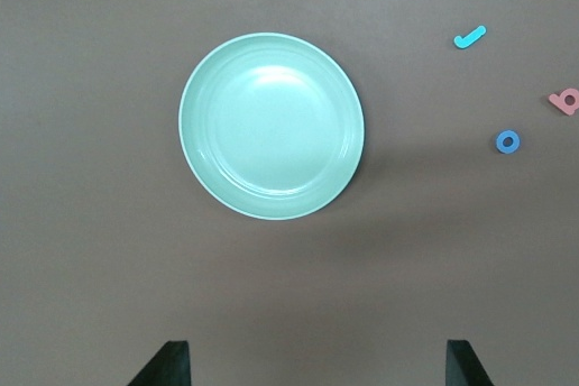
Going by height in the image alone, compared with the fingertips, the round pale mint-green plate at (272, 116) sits higher.
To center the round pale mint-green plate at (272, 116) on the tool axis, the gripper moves 7.2 cm left and 11.0 cm up.
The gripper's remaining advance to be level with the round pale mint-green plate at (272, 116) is 32.1 cm.
